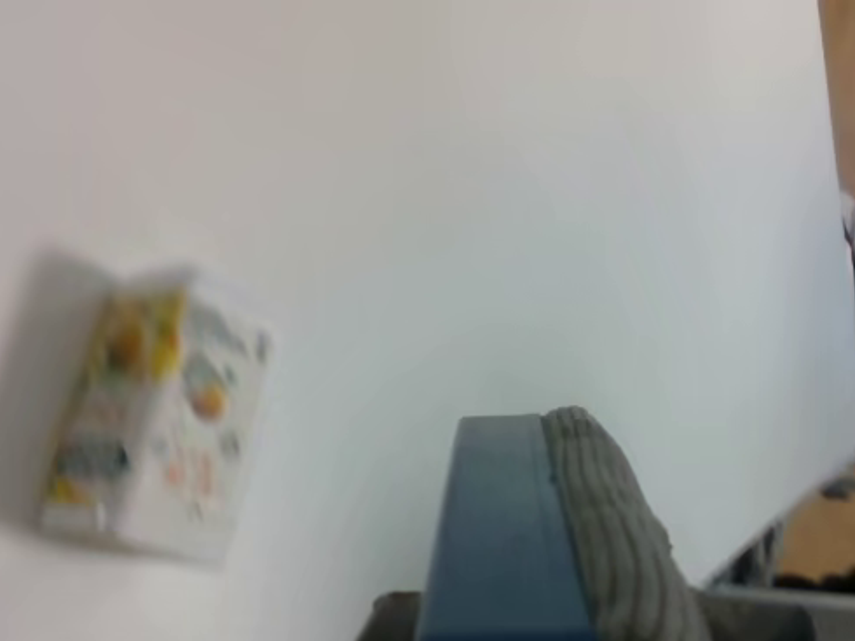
The true width of the carton at (x=152, y=428) is 5 centimeters.
The estimate for the length of the carton at (x=152, y=428) is 8 centimeters.
